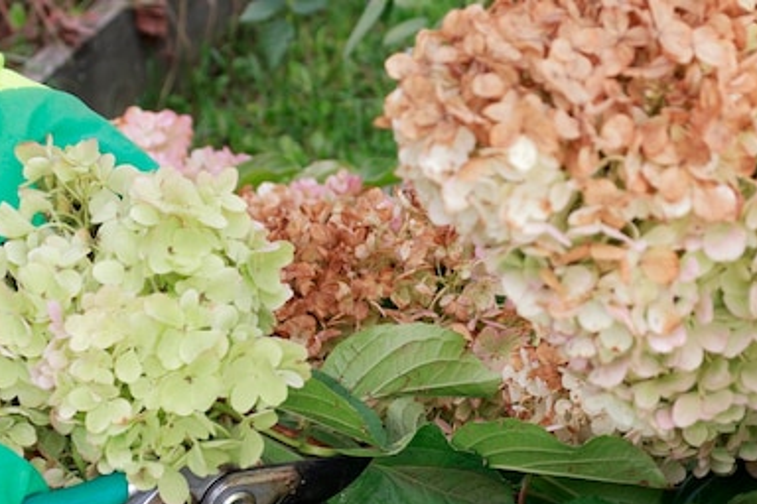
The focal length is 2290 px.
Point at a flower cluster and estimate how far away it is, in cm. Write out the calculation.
Pixel: (401, 286)
Edge pixels: (255, 188), (582, 432)
Size in the image = sqrt((582 - 255)**2 + (432 - 188)**2) = 408 px
True size ~ 20.7 cm
Depth = focal length * true size / size in the image = 2290 * 20.7 / 408 = 116.2 cm
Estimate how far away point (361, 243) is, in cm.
116.7
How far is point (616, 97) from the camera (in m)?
0.867
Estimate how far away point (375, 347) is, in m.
1.070
